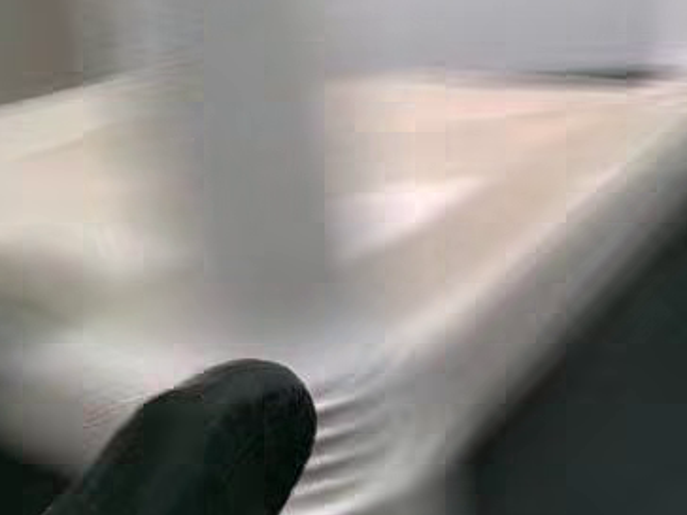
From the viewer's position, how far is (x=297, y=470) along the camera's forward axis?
9.7 cm

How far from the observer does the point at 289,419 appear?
9.3cm

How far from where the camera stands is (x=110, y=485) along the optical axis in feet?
0.225

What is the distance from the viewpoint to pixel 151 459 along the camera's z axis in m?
0.072

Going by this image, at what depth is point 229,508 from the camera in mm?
77

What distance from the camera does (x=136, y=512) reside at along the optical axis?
67 mm
